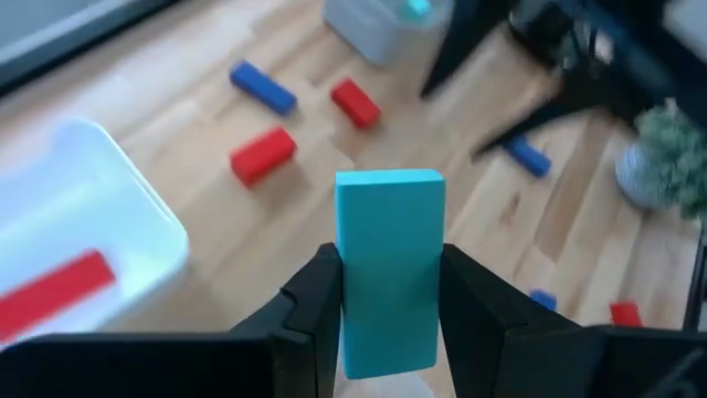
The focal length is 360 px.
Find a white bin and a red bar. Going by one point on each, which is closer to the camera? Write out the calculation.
White bin: at (122, 221), depth ≈ 31.7 cm
Red bar: at (55, 290), depth ≈ 28.2 cm
Compare the depths: 28.2 < 31.7
Closer to the camera: red bar
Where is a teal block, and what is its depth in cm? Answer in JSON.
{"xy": [389, 271], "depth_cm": 9.9}
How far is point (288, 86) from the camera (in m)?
0.417
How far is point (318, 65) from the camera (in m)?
0.440
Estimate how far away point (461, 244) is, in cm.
40.5
